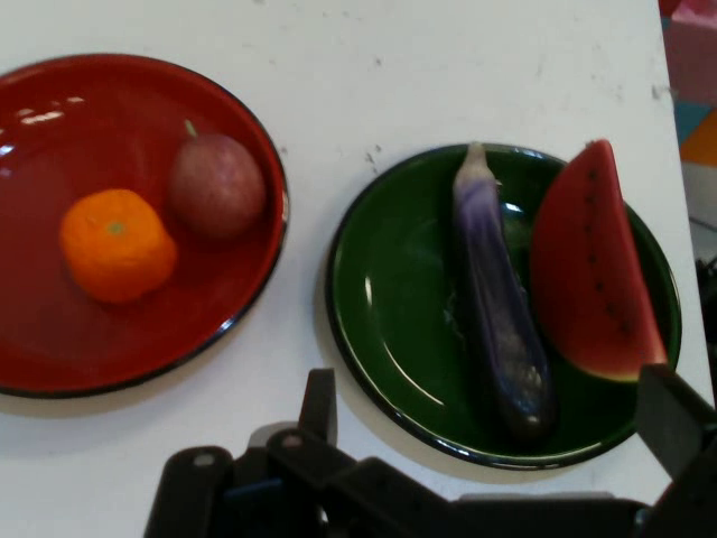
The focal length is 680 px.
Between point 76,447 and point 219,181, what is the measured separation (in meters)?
0.175

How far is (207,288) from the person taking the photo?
17.26 inches

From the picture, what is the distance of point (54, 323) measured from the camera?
1.373 ft

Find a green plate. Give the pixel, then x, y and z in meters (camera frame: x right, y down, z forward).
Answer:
[392, 303], at (0.022, 0.023, 0.446)

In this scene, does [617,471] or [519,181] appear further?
[519,181]

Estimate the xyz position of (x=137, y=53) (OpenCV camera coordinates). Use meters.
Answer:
(-0.173, -0.168, 0.533)

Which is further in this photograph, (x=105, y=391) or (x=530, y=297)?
(x=530, y=297)

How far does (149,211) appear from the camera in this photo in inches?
16.07

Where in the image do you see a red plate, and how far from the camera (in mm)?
(45,325), 418 mm

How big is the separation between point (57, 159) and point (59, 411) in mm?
180

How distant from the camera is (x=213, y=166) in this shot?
1.369 ft

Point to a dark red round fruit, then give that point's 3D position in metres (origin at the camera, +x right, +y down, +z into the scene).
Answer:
(216, 184), at (-0.087, -0.051, 0.415)

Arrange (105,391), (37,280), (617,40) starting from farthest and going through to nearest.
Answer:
(617,40) → (37,280) → (105,391)

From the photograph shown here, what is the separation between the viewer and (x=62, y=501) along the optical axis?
1.228ft

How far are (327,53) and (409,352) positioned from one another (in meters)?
0.265

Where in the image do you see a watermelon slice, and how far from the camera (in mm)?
(593,269), 400 mm

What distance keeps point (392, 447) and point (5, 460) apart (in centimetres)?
21.9

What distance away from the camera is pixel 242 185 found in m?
0.424

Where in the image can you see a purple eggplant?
[500,303]

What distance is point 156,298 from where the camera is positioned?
432 millimetres

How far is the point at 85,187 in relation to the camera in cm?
46.6

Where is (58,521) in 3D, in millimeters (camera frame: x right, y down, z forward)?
(-162, 137, 369)
